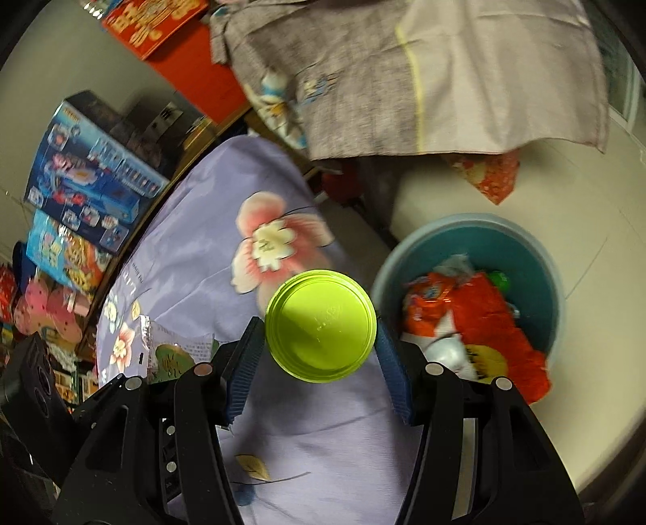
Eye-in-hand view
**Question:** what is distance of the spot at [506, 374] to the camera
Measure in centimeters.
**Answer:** 18.5 cm

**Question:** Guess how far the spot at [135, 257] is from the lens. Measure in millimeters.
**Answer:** 508 mm

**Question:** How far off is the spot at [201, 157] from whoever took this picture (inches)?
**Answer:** 26.1 in

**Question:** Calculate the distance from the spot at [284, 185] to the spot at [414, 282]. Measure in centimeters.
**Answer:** 23.2 cm

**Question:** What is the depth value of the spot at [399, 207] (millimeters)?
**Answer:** 825 mm

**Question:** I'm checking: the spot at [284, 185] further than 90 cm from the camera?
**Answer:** No

